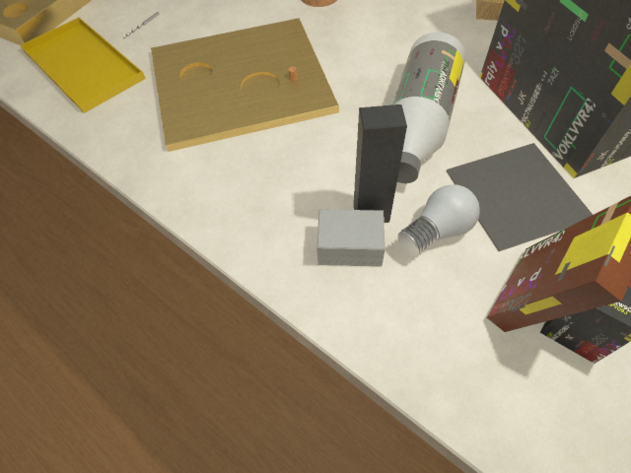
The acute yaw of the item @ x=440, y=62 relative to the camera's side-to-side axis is 72°.
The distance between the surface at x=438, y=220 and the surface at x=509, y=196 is 10.2 cm.
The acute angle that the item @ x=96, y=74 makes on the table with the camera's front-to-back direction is 40°.
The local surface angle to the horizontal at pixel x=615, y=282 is 19°.
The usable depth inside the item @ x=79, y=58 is 0.9 cm.
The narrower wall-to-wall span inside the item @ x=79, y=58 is 8.1 cm.
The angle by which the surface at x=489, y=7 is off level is 89°.
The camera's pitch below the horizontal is 58°.
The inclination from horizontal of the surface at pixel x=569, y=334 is 90°.
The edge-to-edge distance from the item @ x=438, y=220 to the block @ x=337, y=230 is 1.2 cm.
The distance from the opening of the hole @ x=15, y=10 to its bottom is 0.9 cm.
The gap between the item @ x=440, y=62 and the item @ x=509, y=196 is 2.1 cm.
